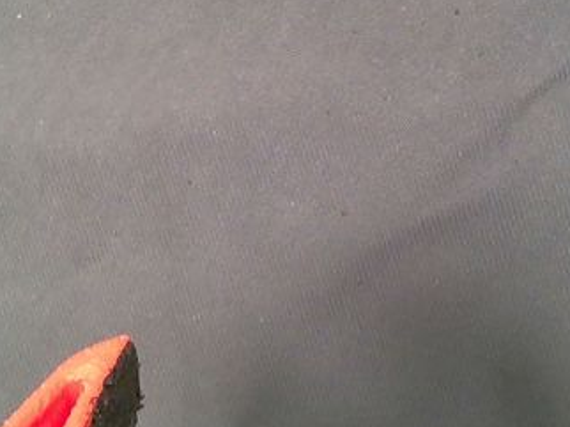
depth reading for the surface at <565, 245> - 16.2 centimeters.
camera depth of the surface at <121, 96> - 16.7 centimeters.
distance camera to the surface at <376, 408> - 16.9 centimeters.
nearer item, the surface at <107, 381> vs the surface at <408, 16> - The surface at <107, 381>.
